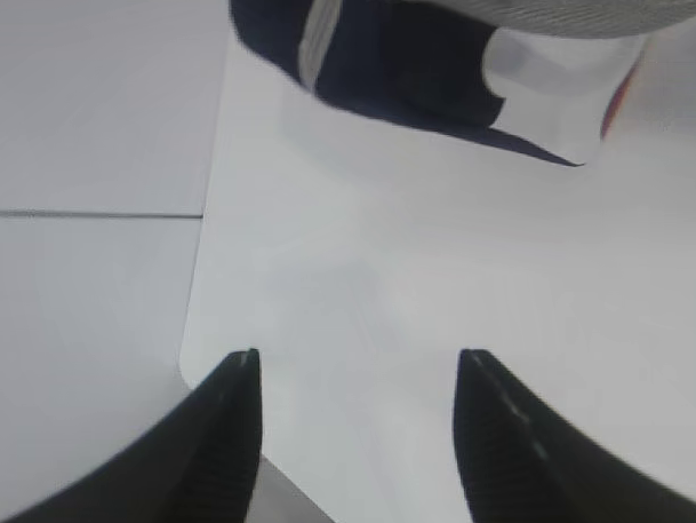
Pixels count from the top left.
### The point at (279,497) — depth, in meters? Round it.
0.60 m

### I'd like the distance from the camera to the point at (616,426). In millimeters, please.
357 mm

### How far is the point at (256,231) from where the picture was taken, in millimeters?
642 mm

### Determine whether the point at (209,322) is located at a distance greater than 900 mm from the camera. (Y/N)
N

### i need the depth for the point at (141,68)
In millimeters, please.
650 mm

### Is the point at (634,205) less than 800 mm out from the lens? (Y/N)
Y

